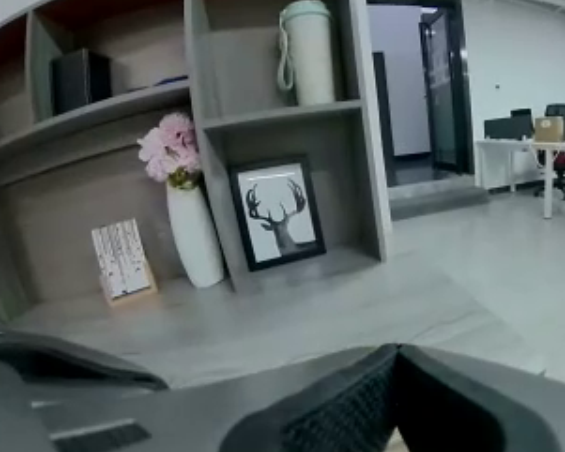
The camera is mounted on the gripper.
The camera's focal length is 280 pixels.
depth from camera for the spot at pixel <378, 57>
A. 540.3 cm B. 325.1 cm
B
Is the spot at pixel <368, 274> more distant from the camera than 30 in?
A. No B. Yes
A
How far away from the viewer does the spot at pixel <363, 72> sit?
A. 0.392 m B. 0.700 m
A
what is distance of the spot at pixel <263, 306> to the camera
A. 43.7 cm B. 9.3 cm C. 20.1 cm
A
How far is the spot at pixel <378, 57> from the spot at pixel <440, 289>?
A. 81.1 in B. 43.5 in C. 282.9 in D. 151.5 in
D
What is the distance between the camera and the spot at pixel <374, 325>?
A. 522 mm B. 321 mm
B
